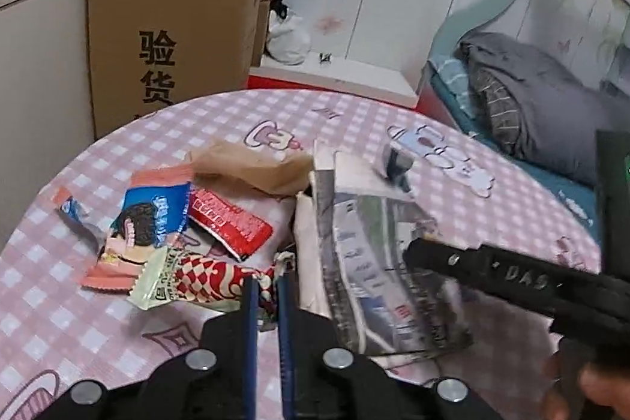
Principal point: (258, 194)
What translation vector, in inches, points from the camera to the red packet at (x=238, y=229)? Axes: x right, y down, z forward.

(-0.6, 0.9, 9.3)

